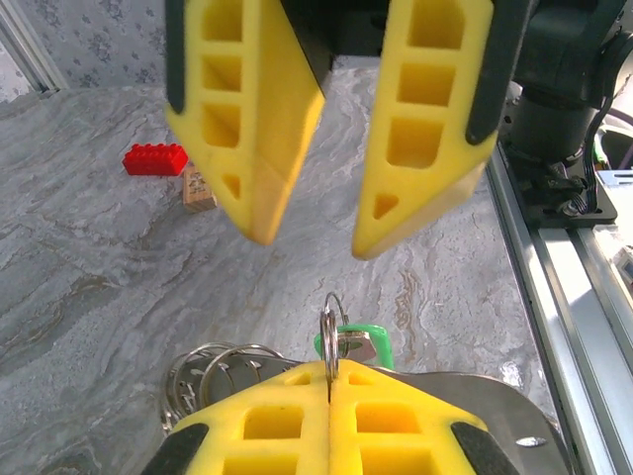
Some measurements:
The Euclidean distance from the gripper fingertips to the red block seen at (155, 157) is 39.9 centimeters.
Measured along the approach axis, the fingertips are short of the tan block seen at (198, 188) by 30.2 centimeters.
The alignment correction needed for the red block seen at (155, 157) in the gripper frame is 18.8 centimeters left and 3.2 centimeters down.
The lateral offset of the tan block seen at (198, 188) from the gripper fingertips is 12.8 centimeters left.
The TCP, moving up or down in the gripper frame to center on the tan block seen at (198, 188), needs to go 5.1 centimeters down.
